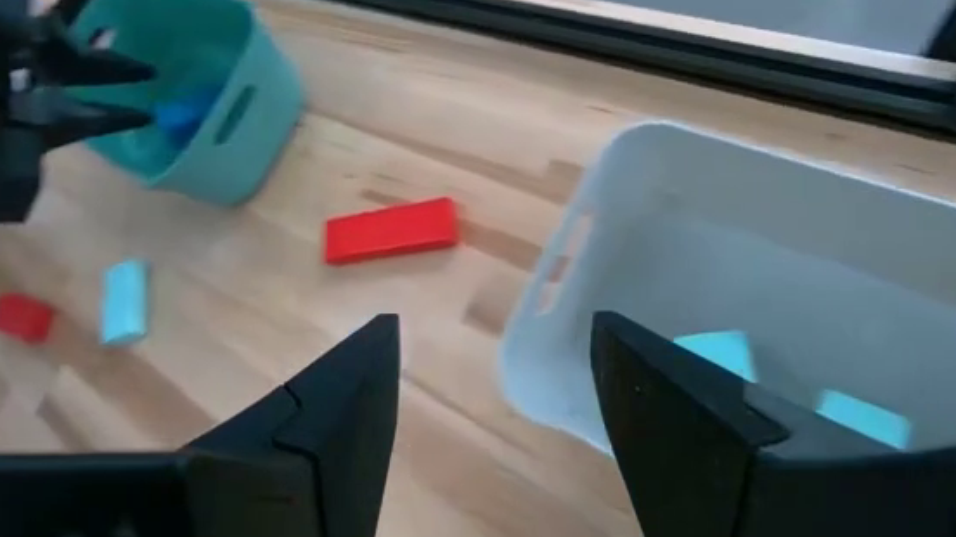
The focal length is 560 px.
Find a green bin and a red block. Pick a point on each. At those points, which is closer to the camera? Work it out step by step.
Green bin: pixel (186, 28), depth ≈ 48.9 cm
Red block: pixel (400, 229), depth ≈ 35.7 cm
Compare the depths: 35.7 < 48.9
Answer: red block
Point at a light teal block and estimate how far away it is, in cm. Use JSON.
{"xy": [875, 421], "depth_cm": 22.2}
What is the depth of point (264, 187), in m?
0.432
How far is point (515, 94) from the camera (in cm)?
37.4
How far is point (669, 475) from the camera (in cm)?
7.6
